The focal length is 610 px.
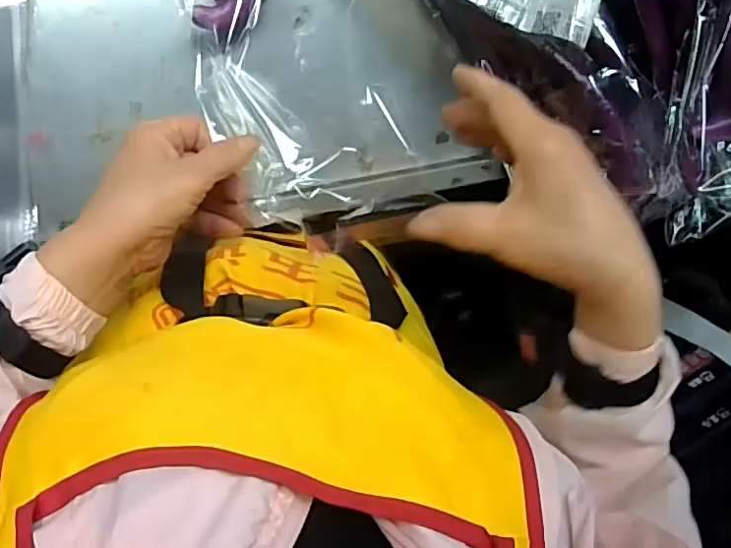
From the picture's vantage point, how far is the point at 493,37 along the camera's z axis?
1.574 ft

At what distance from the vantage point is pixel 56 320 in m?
0.310

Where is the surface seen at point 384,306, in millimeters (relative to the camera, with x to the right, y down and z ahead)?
(13, 23, 423)

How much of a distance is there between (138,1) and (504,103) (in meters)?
0.310

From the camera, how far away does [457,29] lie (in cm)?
49.5

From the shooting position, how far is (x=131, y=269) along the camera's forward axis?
13.53 inches

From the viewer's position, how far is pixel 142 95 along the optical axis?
0.456 metres

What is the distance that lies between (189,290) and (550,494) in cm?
25.0

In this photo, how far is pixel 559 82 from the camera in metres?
0.467

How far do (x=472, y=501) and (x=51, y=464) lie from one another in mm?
158

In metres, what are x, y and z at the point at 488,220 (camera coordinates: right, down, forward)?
(0.066, -0.027, 0.320)

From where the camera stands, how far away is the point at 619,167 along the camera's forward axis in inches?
19.70

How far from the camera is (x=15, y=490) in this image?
186mm

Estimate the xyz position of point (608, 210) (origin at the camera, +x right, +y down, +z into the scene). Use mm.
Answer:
(130, -31, 301)

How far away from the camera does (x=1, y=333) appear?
0.974 ft
